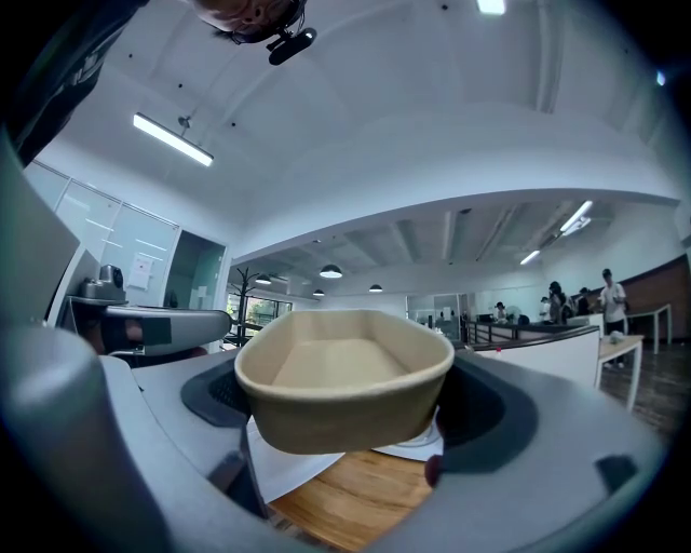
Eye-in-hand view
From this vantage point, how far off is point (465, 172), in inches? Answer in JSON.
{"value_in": 44}
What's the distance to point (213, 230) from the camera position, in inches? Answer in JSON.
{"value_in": 97}
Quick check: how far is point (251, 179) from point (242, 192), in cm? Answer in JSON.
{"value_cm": 45}
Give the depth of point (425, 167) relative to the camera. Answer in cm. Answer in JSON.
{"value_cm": 131}
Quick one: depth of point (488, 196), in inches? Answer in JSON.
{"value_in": 40}
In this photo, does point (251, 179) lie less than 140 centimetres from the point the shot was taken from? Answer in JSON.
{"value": false}
